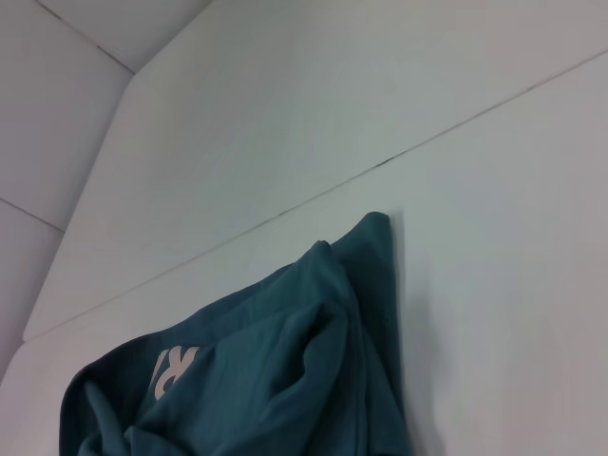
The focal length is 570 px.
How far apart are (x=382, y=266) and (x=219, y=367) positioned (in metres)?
0.136

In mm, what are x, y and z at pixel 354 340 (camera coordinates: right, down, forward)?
(25, 61, 321)

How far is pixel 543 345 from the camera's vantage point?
0.269 meters

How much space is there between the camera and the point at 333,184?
46.3 centimetres

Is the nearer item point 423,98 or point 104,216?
point 423,98

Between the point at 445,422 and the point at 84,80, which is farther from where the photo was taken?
the point at 84,80

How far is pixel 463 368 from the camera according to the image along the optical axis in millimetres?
294

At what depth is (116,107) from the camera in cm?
112.1

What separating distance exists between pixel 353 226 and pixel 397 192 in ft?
0.136

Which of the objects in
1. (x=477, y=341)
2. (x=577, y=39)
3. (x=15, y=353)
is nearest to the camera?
(x=477, y=341)

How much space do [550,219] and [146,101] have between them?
844 millimetres

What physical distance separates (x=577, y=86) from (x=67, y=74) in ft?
3.133

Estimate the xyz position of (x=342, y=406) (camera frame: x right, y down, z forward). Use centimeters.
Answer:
(1.7, 9.3, 30.5)

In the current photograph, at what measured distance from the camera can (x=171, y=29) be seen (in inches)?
41.77

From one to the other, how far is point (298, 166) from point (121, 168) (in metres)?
0.504

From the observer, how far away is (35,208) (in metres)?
0.974

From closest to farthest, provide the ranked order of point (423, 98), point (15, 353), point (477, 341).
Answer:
1. point (477, 341)
2. point (423, 98)
3. point (15, 353)

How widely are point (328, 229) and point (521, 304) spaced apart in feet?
0.591

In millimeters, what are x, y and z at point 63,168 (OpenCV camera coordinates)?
(-434, -110, 1023)

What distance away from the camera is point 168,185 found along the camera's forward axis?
0.736 metres

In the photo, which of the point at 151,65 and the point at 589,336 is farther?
the point at 151,65

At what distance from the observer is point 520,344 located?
0.913 ft

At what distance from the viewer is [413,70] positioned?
461 mm
